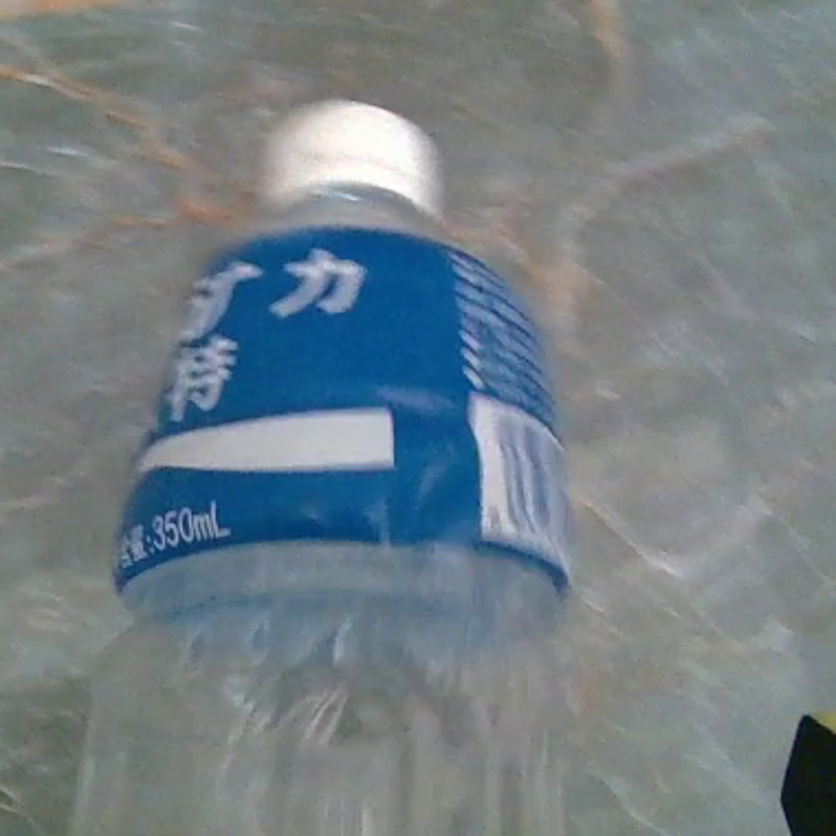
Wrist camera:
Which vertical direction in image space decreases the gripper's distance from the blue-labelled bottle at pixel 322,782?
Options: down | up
down
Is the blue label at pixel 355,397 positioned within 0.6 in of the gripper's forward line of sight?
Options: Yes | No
No
